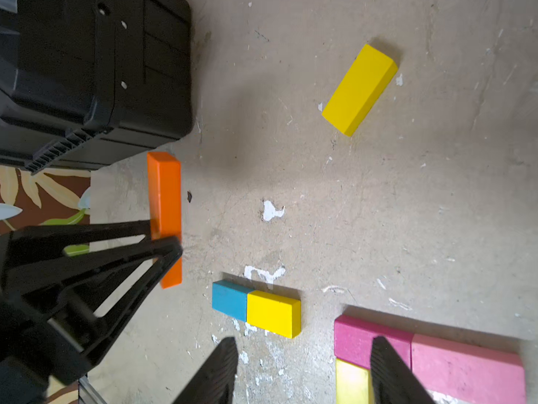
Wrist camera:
Q: Relative to my gripper, is the short yellow block seen at (369, 74) on the left or the right? Reply in plain English.
A: The answer is right.
Q: Is the orange block seen at (164, 165) inside 10 inches of the manipulator's finger tips?
A: Yes.
Q: Relative to my gripper, is the grey-blue block seen at (230, 295) on the left or the right? Reply in plain English.
A: My answer: left.
Q: Does the TCP fall short of the short yellow block seen at (369, 74) after 10 inches along its heading?
A: No.
